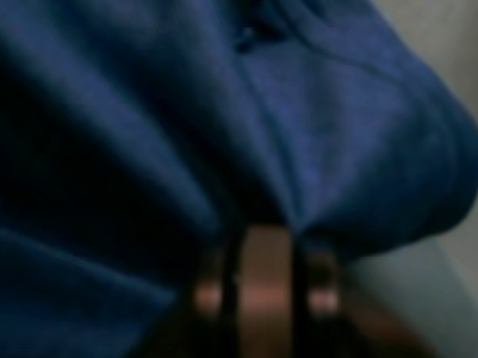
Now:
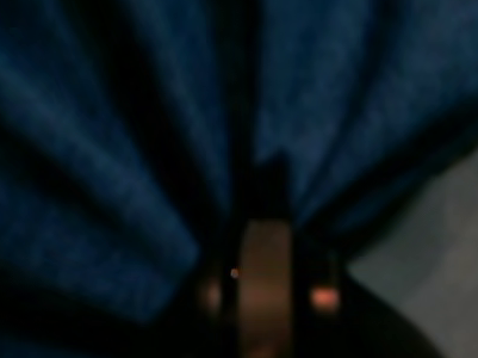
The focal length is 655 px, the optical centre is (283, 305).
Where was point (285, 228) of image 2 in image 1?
on the gripper
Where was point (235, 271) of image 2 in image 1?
on the gripper
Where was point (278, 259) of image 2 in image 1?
on the gripper
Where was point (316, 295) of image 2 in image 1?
on the gripper
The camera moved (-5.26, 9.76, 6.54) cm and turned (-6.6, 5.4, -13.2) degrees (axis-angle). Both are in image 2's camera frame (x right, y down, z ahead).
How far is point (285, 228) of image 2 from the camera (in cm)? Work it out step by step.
Match in image 1: it moves with the camera, so can't triangulate
Estimated depth ≈ 10.6 cm
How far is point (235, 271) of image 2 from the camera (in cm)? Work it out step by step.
Match in image 1: it moves with the camera, so can't triangulate
Estimated depth ≈ 9.8 cm
